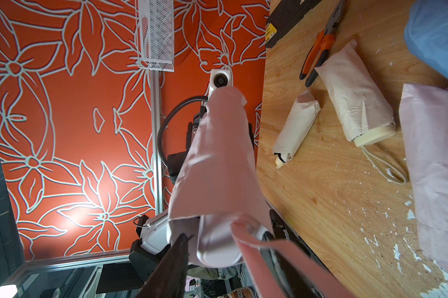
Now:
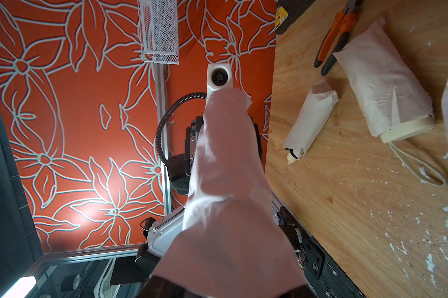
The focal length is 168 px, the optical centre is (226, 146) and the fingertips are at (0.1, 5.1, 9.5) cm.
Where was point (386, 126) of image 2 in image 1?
[357, 132]
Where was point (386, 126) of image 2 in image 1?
[358, 132]
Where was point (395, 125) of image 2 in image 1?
[364, 131]
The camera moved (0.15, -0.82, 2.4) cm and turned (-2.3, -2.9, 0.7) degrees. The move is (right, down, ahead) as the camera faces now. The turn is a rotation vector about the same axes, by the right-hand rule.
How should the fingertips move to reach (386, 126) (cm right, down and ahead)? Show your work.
In image 1: (357, 132)
Lens distortion: small, but non-square pixels can throw off triangulation
Estimated depth ≈ 22.9 cm
Right of the camera ≈ 21.9 cm
Down from the camera ≈ -2.5 cm
From the fingertips = (right, down, depth) - fingertips = (21.9, -2.5, 22.9) - (0.1, 5.1, 9.5) = (21.8, -7.6, 13.4) cm
If I closed now, would that point be between the fingertips? no
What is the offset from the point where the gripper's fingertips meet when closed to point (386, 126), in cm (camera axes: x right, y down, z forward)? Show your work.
In image 1: (358, 132)
Lens distortion: small, but non-square pixels can throw off triangulation
Estimated depth ≈ 22.9 cm
Right of the camera ≈ 22.0 cm
Down from the camera ≈ -2.4 cm
From the fingertips = (right, down, depth) - fingertips = (22.0, -2.4, 22.9) - (0.1, 5.1, 9.5) = (21.9, -7.5, 13.4) cm
If I closed now, would that point be between the fingertips? no
